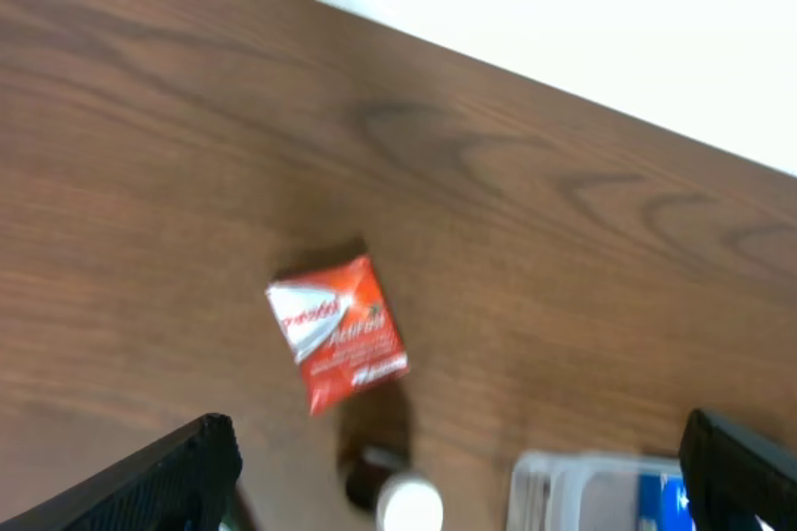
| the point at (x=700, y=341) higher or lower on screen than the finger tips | higher |
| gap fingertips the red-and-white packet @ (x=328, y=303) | 23.4 centimetres |
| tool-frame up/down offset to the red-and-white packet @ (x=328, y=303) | 8.9 centimetres down |
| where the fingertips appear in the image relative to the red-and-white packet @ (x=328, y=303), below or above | below |
